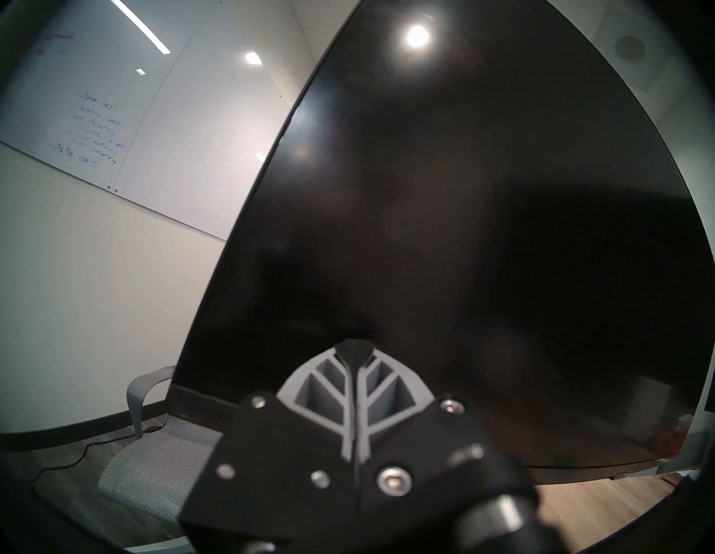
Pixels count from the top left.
Tell me the distance between the camera and the point at <208, 305>.
Answer:
13.6 cm
camera-to-point at <193, 225> minus camera-to-point at <502, 207>?
Answer:
138.5 cm
How far is the point at <466, 191> from where the picture was taken?
Answer:
14.5 cm
